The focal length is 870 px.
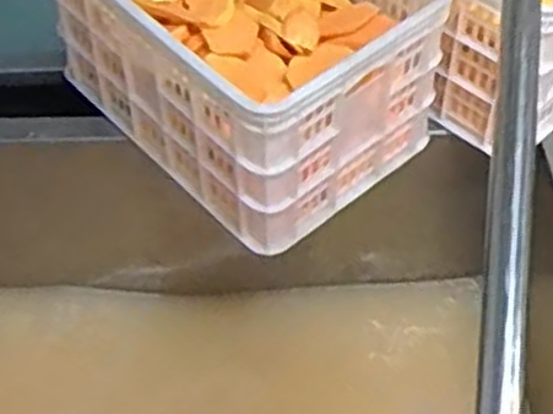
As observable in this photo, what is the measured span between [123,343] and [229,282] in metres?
0.206

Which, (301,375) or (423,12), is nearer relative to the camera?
(423,12)

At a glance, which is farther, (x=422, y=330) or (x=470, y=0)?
(x=422, y=330)

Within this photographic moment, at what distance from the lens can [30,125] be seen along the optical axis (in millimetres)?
1340

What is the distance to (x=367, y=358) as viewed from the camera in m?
1.455

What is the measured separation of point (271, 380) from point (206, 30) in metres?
0.607

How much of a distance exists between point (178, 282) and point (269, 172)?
0.566 m

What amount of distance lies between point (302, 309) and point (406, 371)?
21.5cm

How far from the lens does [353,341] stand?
4.857 feet

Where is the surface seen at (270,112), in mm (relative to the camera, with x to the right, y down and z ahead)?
(-6, -106, 967)

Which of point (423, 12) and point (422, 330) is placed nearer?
point (423, 12)

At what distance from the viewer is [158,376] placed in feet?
4.776

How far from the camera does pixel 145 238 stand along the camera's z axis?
1.566 meters

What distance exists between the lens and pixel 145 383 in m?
1.442

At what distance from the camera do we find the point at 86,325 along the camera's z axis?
1499mm

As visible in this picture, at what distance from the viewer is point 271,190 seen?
108.2cm

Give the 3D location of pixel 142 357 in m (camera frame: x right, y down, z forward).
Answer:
(-0.218, 0.246, 1.472)

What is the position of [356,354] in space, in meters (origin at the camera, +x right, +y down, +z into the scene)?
(0.133, 0.245, 1.462)

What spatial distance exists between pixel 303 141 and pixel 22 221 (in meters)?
0.612

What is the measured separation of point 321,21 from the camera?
1220 millimetres

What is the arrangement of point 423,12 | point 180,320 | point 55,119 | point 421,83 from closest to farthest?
point 423,12, point 421,83, point 55,119, point 180,320

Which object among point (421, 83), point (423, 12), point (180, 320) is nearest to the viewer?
point (423, 12)
